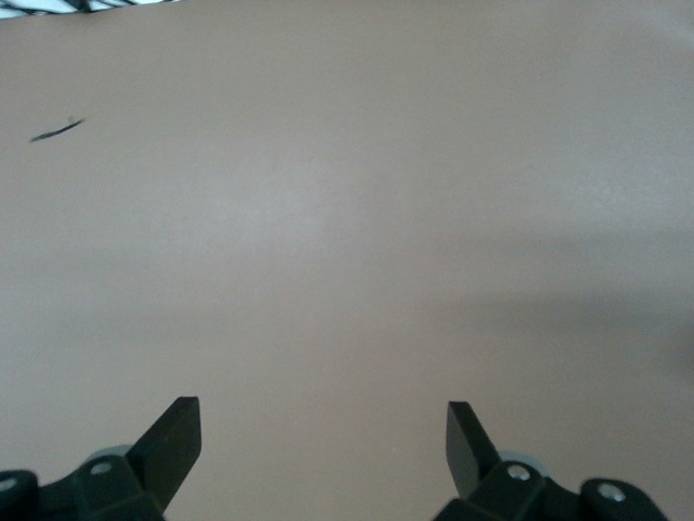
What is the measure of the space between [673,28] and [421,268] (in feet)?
1.296

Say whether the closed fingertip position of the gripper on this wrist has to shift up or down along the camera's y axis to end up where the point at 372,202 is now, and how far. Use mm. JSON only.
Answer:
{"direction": "up", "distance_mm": 143}

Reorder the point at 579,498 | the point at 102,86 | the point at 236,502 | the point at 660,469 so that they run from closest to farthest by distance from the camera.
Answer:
the point at 579,498, the point at 660,469, the point at 102,86, the point at 236,502

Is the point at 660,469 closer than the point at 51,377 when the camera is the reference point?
Yes

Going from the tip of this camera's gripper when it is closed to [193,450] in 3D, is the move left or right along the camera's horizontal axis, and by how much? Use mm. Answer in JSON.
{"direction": "left", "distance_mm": 44}

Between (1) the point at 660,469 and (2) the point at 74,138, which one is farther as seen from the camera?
(2) the point at 74,138

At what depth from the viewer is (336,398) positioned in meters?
0.574

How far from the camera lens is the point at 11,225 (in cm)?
61.0

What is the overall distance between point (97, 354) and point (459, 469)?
2.080 ft

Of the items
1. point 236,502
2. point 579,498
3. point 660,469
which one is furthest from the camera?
point 236,502

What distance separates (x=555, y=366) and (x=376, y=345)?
22.9 centimetres

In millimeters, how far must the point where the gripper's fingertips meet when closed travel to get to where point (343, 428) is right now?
443

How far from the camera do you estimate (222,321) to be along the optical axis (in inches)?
22.97

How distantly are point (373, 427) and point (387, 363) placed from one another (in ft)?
0.304

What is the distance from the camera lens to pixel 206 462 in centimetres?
60.9

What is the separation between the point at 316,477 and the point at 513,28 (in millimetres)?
637

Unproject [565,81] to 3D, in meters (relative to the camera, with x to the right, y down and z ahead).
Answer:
(0.257, -0.218, 0.497)

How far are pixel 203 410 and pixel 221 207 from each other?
0.291m

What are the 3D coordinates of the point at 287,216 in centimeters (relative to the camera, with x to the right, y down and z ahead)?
(-8.2, -6.4, 55.6)

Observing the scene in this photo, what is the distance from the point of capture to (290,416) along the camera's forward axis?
0.585 meters

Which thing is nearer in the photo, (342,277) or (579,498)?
(579,498)

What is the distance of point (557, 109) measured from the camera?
0.501m

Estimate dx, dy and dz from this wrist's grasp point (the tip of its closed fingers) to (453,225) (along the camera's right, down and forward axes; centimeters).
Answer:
(14.1, -11.3, 36.6)

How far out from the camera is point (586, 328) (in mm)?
523

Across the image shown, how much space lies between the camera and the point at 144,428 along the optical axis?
2.022 ft

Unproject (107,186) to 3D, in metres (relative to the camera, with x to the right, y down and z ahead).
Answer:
(-0.340, -0.111, 0.584)

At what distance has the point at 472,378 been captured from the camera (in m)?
0.547
